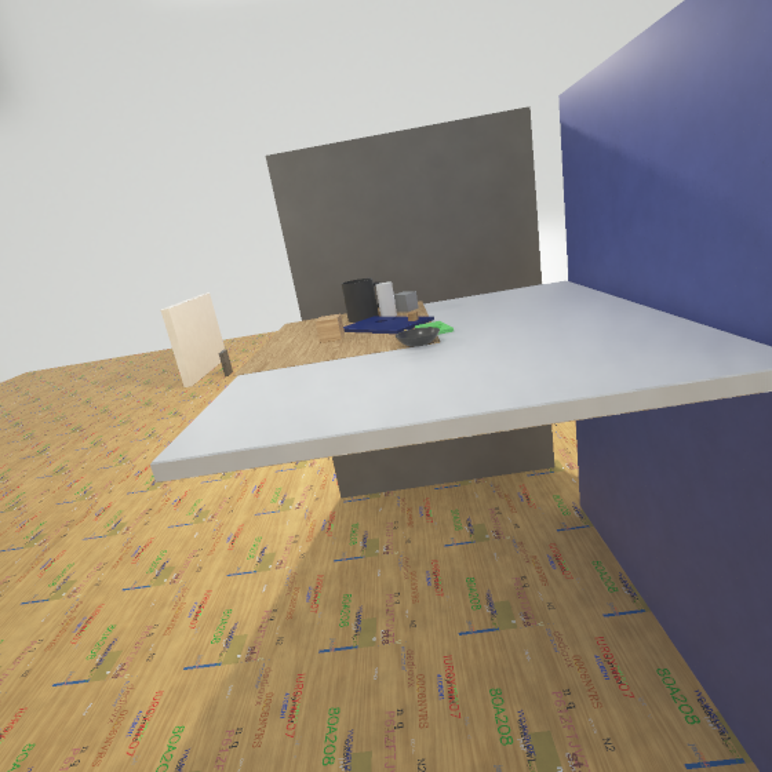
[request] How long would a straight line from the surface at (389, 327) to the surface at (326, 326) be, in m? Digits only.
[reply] 0.14
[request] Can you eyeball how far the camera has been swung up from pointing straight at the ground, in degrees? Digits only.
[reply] 72
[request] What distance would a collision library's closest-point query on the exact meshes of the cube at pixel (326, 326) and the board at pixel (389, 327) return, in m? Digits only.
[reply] 0.02
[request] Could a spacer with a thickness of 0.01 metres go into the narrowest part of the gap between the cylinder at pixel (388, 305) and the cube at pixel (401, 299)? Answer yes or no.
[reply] yes
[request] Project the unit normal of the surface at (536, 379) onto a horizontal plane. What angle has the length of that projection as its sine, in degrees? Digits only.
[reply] 0
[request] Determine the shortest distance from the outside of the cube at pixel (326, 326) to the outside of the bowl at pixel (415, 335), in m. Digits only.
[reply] 0.18
